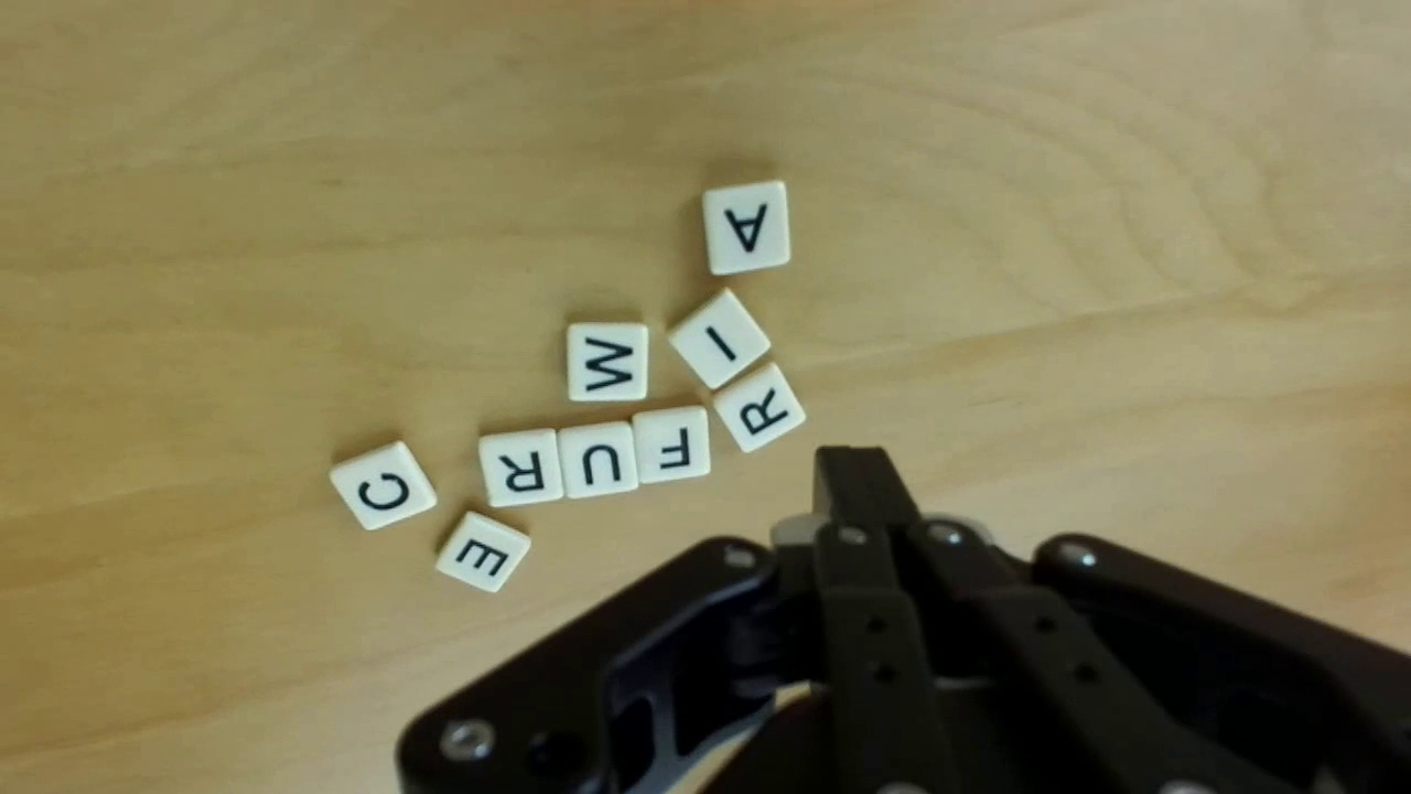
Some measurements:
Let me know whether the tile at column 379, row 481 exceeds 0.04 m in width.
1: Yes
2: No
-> 2
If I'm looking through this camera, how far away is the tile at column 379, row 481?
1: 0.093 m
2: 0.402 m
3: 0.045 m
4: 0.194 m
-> 4
